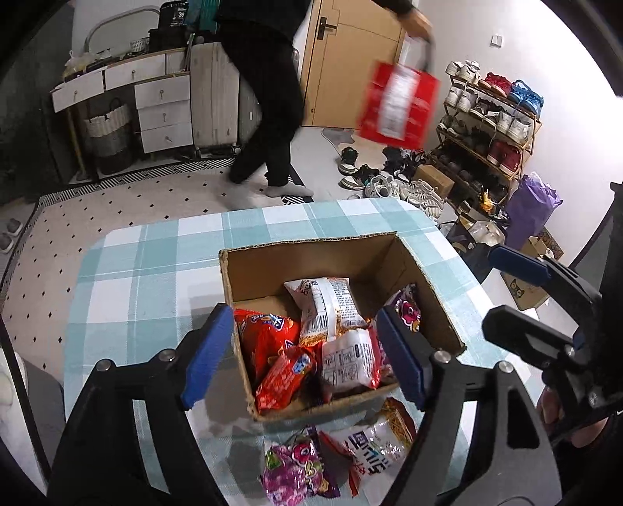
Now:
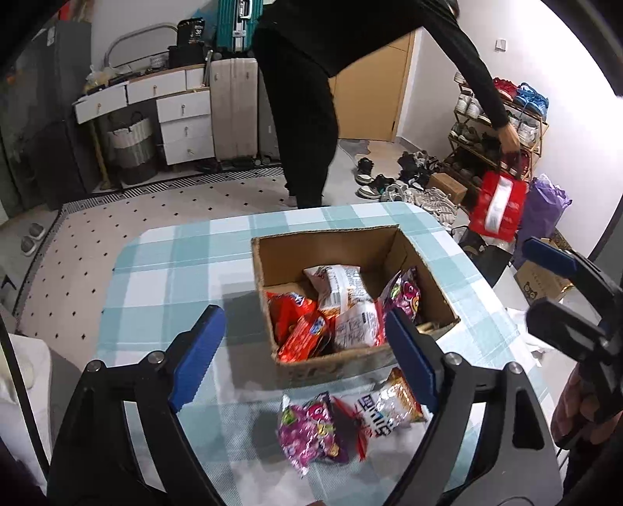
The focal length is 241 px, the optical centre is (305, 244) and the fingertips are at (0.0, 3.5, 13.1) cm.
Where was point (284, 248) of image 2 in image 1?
[260, 261]
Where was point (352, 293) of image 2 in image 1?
[341, 315]
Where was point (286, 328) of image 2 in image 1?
[264, 361]
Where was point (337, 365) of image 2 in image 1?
[327, 413]
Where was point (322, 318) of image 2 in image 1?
[308, 355]
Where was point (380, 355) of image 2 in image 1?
[375, 399]
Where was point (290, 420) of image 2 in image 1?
[274, 464]
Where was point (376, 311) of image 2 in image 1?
[371, 341]
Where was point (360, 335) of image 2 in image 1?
[352, 372]
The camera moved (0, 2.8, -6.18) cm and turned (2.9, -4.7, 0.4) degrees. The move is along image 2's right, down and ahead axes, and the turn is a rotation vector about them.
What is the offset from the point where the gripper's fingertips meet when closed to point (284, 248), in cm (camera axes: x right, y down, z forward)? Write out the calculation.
Match in image 1: (260, 261)
Lens distortion: small
Corrected for the turn = (260, 261) rotated by (-2.9, 4.7, -0.4) degrees = (280, 273)
Shift in y = 273 - 248 = 25 px
Pixels from centre = 273 - 244 = 29 px
Depth = (focal length × move down - pixels from centre × move ahead) / shift = (241 × 2.8 - 29 × (-6.18)) / 25 = (674.8 - (-179.22)) / 25 = 854.02 / 25 = 34.2 cm
Right of the camera = (x - centre x) × depth / focal length = (284 - 305) × 34.2 / 241 = -3.0 cm
Down from the camera = (y - centre y) × depth / focal length = (248 - 244) × 34.2 / 241 = 0.6 cm
From the fingertips = (right, down, depth) - fingertips = (-3.0, 0.6, 34.2) - (0.0, 3.5, 13.1) = (-3.0, -2.9, 21.1) cm
Between the fingers? no
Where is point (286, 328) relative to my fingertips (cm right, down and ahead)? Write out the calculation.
Match in image 1: (264, 361)
Lens distortion: too large to triangulate
Depth ≈ 28.2 cm
Right of the camera ≈ -2.4 cm
Down from the camera ≈ 10.4 cm
From the fingertips = (right, down, depth) - fingertips = (-2.4, 10.4, 28.2) - (0.0, 3.5, 13.1) = (-2.4, 6.9, 15.1) cm
Between the fingers? no
